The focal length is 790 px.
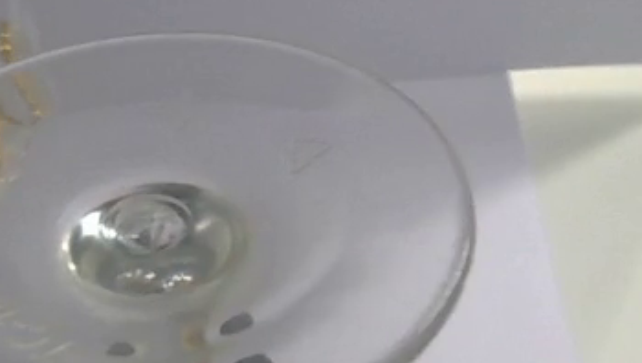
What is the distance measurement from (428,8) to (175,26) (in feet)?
0.995

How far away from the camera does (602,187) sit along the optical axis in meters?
1.127

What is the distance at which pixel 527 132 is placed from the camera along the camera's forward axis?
3.714 ft

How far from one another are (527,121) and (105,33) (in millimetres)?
587

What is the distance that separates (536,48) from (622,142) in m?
0.189

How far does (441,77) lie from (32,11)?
1.801ft

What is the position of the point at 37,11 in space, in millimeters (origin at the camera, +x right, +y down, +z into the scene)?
(-320, -191, 874)

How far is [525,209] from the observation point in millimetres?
1071

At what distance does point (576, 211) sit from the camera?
1.110 meters

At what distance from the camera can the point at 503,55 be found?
1102 mm

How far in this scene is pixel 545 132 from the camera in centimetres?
114.5

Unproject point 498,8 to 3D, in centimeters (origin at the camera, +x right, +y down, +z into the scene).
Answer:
(21.0, -20.8, 100.7)

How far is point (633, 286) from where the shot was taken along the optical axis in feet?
3.544

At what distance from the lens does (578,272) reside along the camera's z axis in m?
1.078

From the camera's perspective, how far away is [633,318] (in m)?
1.064

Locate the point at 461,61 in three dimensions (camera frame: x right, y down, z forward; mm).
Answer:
(182, -158, 1098)
